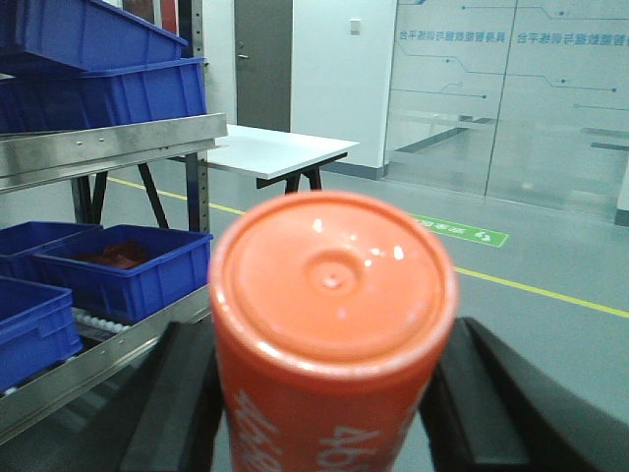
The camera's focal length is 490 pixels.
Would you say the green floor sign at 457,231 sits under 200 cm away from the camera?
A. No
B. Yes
A. No
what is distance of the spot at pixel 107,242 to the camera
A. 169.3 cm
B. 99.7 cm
A. 169.3 cm
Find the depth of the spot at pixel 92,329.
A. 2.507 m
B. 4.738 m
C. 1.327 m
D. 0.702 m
C. 1.327 m
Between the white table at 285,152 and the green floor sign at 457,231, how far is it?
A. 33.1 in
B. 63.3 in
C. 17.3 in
B. 63.3 in
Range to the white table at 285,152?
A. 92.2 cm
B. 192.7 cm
B. 192.7 cm
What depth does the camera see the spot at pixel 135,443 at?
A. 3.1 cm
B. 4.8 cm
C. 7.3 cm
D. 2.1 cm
C. 7.3 cm
